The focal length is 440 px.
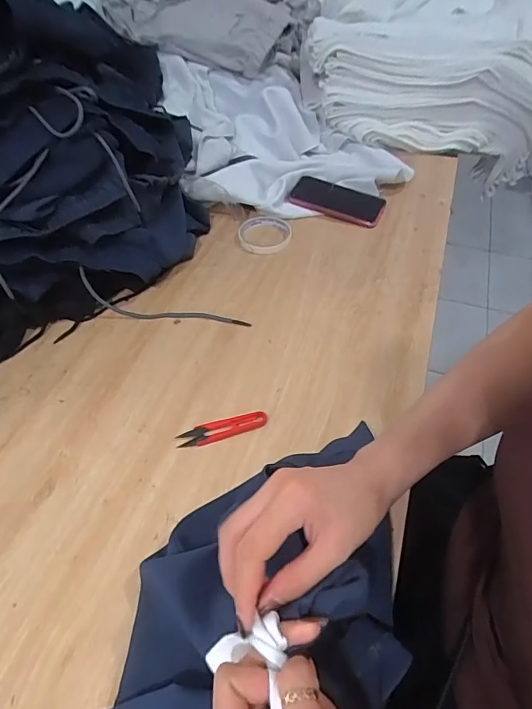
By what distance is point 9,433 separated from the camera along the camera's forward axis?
501 millimetres

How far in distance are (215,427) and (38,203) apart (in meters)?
0.35

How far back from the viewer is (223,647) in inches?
10.38

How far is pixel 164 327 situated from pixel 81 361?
116mm

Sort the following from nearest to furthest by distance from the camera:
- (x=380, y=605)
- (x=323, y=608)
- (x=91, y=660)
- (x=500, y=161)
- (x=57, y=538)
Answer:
1. (x=323, y=608)
2. (x=380, y=605)
3. (x=91, y=660)
4. (x=57, y=538)
5. (x=500, y=161)

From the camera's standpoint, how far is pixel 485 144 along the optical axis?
2.949 ft

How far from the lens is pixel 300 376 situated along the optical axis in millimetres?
545

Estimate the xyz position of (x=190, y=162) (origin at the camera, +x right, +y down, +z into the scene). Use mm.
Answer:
(-129, -327, 750)

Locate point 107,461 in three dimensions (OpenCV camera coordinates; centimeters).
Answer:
(-17.1, 11.5, 47.7)

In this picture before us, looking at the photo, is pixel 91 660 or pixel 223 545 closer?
pixel 223 545

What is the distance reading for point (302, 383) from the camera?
0.54 m

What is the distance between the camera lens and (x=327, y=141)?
35.21 inches

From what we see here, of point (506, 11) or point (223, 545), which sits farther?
point (506, 11)

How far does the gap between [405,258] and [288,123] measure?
0.39 metres

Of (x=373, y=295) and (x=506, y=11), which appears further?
(x=506, y=11)

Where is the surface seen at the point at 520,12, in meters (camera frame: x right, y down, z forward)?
(0.581, -0.780, 1.005)

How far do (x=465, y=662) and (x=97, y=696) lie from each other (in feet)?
0.92

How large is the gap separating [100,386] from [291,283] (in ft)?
1.01

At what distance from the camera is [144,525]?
43.1 cm

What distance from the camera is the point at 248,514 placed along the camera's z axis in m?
0.28

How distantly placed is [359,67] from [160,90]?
0.38m

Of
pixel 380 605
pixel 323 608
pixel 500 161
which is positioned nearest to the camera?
pixel 323 608

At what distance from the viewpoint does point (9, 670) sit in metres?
0.36
